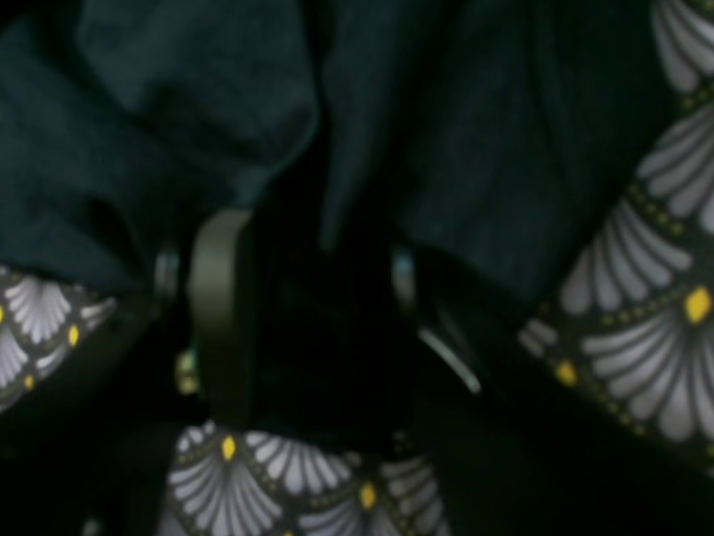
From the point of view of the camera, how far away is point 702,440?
10.3 centimetres

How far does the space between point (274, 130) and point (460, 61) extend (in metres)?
0.042

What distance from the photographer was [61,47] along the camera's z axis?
13.6 centimetres

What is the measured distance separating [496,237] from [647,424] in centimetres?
4.8

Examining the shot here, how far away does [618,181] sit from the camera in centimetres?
10.3

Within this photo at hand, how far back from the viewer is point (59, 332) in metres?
0.145

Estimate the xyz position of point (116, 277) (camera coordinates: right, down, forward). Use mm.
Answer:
(-64, 3, 129)

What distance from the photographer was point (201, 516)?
13.5cm

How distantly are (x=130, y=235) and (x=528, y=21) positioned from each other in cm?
10.1

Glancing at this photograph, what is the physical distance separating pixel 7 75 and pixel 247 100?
7.7 cm

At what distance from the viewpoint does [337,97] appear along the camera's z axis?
0.366ft

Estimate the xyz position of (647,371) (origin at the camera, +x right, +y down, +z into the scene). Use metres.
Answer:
(0.057, 0.021, 0.106)

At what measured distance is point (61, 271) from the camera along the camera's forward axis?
0.440 ft

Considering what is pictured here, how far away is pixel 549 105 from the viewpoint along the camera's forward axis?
10.5 cm

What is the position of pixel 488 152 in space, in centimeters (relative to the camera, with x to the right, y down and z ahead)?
(2.6, -2.4, 10.8)

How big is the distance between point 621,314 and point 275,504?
3.70 inches

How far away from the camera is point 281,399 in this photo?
0.366 ft

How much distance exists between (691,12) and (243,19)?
0.303 feet
